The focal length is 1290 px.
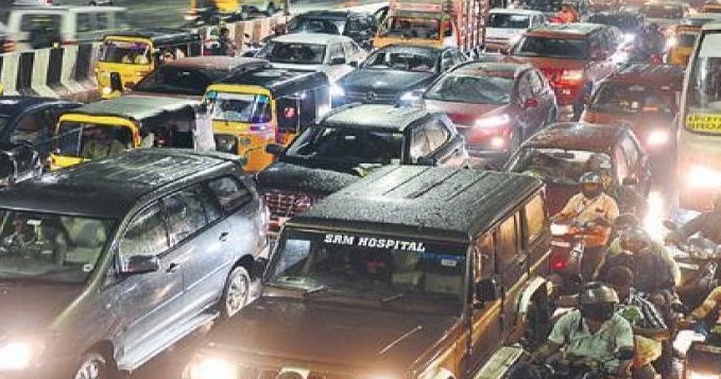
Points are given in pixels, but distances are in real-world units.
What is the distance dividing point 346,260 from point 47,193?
2910 millimetres

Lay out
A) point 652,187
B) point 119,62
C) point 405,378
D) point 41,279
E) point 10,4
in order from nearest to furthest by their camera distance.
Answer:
1. point 405,378
2. point 41,279
3. point 652,187
4. point 119,62
5. point 10,4

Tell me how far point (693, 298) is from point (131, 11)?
44.2 m

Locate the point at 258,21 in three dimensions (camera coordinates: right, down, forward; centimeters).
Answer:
(-280, -461, 3536)

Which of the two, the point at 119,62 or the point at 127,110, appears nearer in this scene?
the point at 127,110

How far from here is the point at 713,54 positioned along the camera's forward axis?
15.2 meters

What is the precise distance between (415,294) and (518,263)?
5.14 feet

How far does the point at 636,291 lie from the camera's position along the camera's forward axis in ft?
35.1

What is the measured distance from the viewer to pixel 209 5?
143 feet

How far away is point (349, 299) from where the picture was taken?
9.07 meters

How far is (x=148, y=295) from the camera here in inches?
409

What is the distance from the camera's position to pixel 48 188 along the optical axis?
10.9 meters

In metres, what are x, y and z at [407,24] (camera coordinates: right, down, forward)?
(1.04, -3.65, 28.54)

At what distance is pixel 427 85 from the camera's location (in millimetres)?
21814

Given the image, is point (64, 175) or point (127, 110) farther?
point (127, 110)

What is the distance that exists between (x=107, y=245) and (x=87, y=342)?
0.84 m

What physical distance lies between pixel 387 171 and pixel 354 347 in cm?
337

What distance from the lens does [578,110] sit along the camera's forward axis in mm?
25134

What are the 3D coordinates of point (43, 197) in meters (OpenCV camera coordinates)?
(-2.62, 0.07, 10.64)

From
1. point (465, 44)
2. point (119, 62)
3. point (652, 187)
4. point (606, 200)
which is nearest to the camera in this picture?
point (606, 200)

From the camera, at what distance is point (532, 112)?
2046 centimetres

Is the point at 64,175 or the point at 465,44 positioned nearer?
the point at 64,175

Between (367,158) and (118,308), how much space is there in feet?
18.7
